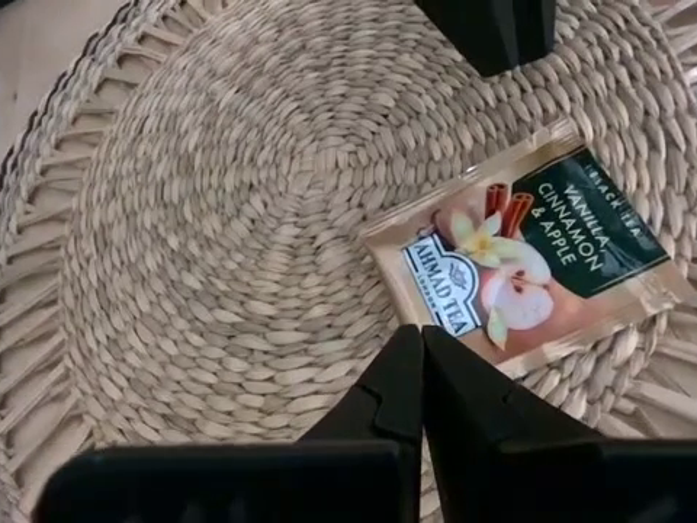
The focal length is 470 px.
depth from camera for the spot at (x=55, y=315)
19.2 centimeters.

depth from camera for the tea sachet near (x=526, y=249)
13.5 centimeters.

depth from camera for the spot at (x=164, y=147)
20.8 centimeters.

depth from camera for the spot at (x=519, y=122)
15.3 centimeters.

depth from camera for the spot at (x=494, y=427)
6.1 centimeters.

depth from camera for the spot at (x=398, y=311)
14.2 centimeters.

